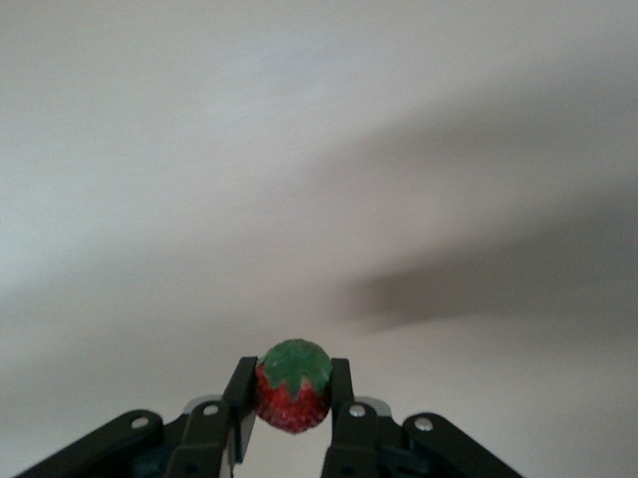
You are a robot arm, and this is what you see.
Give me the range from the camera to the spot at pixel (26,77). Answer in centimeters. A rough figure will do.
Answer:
24
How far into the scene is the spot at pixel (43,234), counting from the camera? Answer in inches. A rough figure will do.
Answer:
11
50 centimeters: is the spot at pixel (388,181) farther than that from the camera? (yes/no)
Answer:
no
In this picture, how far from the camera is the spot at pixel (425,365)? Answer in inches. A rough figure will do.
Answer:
9
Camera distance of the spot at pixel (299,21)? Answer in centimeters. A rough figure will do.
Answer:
19
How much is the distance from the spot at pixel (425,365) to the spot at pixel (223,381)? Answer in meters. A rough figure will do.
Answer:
0.14
